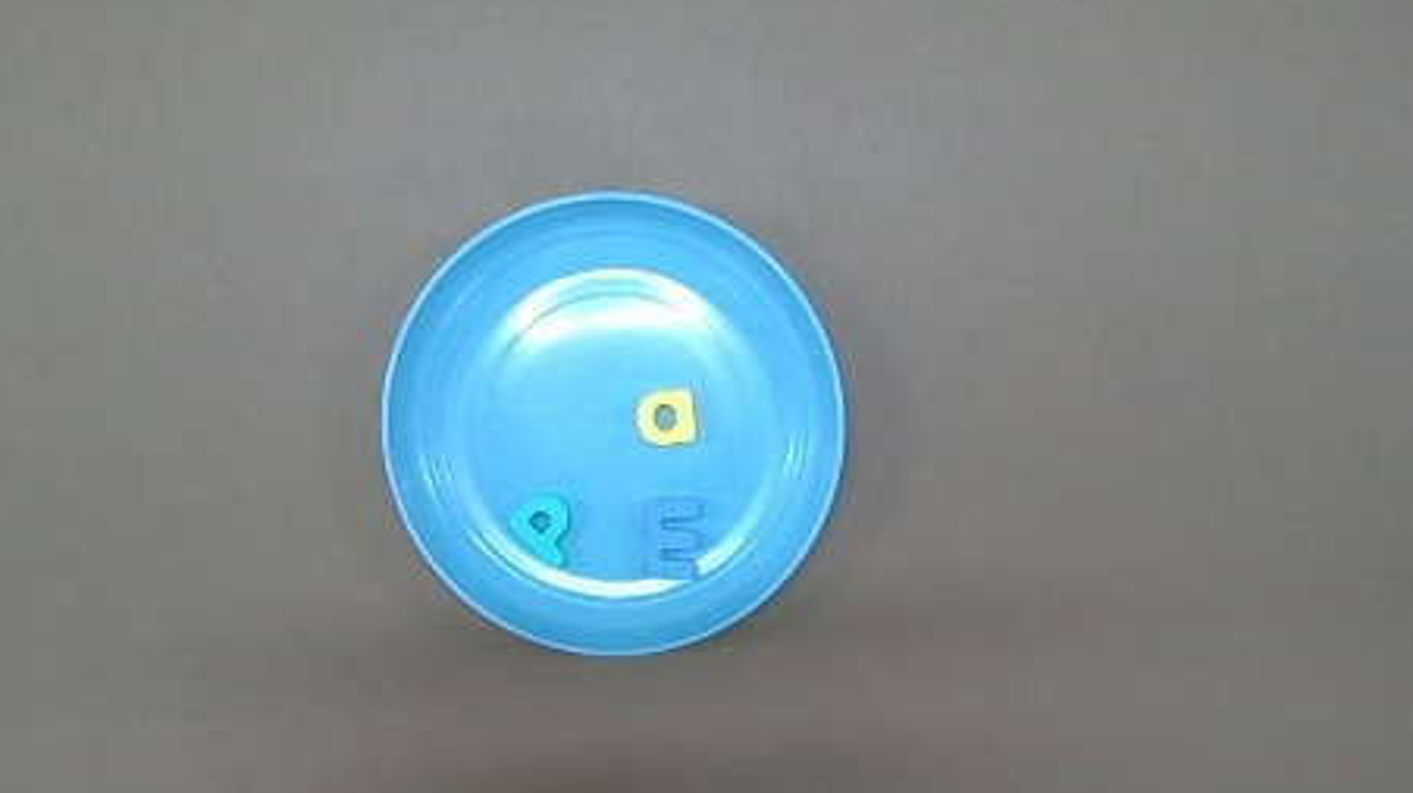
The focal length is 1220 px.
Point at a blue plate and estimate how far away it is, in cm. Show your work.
Position in the image: (612, 421)
Edges: (383, 424), (844, 424)
Size in the image = 844 - 383 = 461 px
True size ~ 19.8 cm
Distance from the camera = focal length * true size / size in the image = 1220 * 19.8 / 461 = 52.4 cm
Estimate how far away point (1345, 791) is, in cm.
57.0
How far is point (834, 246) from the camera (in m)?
0.534
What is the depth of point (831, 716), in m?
0.563
